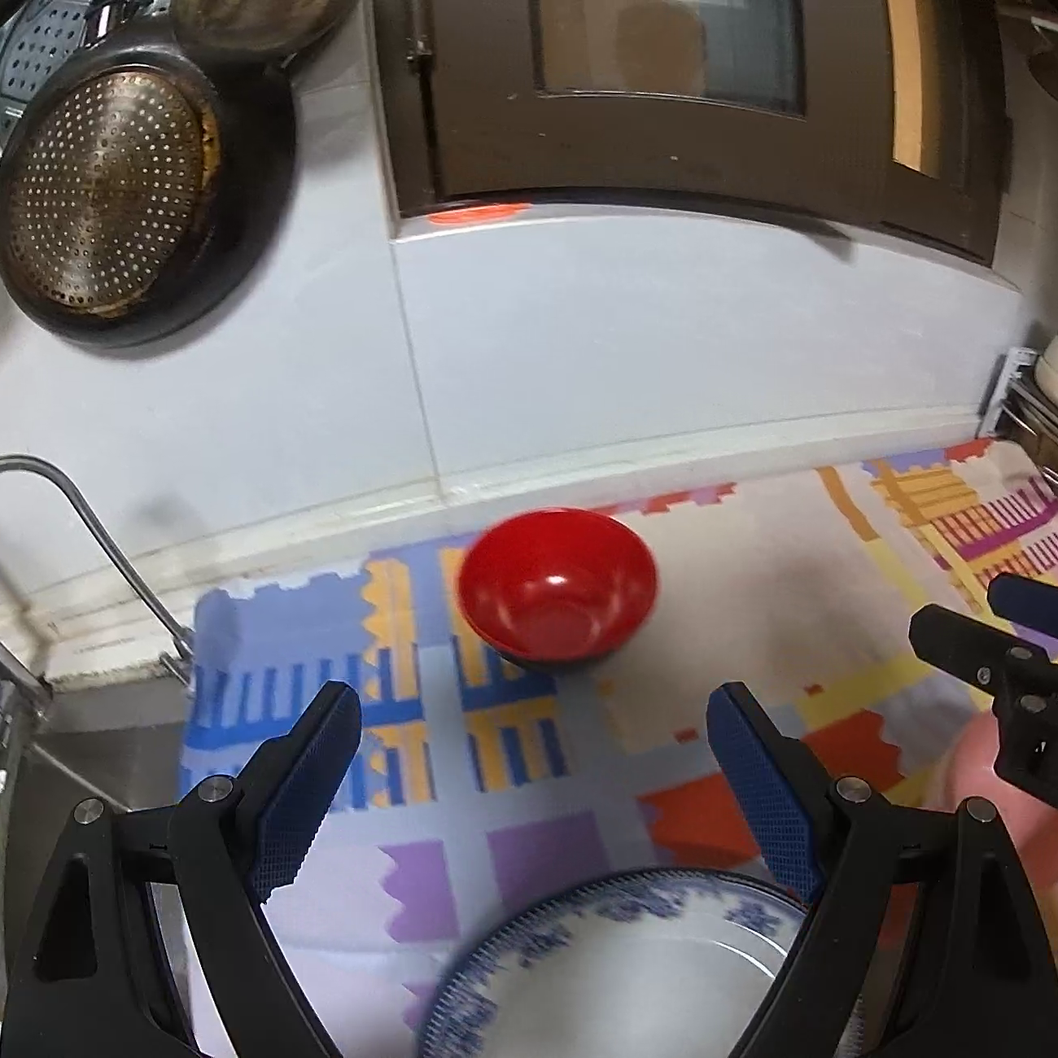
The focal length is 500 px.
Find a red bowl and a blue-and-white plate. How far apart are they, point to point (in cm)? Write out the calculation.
Red bowl: pixel (555, 585), depth ≈ 33.5 cm
Blue-and-white plate: pixel (659, 960), depth ≈ 17.5 cm
Gap in the image plane ≈ 18.0 cm
Depth gap = 33.5 - 17.5 = 16.0 cm
Total distance = sqrt(gap in the image plane^2 + depth gap^2) = sqrt(18.0^2 + 16.0^2) = 24.1 cm
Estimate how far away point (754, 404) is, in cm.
38.9
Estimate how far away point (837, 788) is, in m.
0.068
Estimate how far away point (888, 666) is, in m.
0.288
